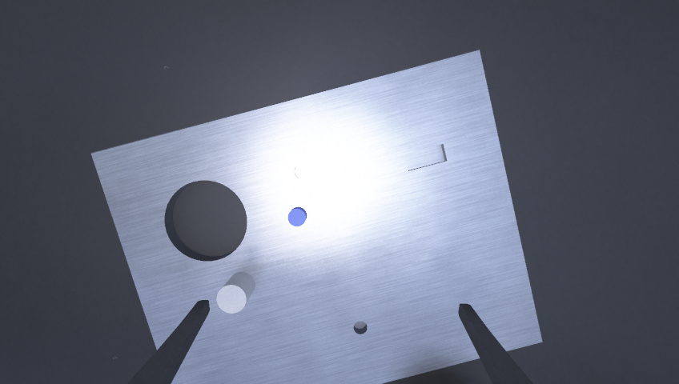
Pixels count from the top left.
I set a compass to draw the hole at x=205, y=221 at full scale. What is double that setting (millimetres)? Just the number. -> 44
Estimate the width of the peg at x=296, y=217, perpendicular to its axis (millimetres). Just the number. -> 9
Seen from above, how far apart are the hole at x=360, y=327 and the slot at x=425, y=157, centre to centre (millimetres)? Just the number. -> 100
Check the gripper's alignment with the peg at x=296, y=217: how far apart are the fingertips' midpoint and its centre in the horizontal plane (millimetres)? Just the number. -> 30
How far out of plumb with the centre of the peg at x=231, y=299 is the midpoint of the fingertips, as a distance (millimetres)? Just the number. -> 52
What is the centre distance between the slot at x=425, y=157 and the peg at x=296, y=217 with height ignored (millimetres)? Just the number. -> 74
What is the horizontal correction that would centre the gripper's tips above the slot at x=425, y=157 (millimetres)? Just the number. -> 72
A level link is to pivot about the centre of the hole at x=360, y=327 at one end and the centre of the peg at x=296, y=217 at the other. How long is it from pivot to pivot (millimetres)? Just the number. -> 71
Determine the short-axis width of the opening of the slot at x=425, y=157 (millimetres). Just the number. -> 9
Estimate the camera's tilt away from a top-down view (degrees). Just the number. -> 6
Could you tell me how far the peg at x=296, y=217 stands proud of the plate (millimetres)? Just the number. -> 7
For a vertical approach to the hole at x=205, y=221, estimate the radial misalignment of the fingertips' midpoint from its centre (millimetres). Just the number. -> 71
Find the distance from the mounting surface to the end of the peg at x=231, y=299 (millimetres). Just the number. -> 19
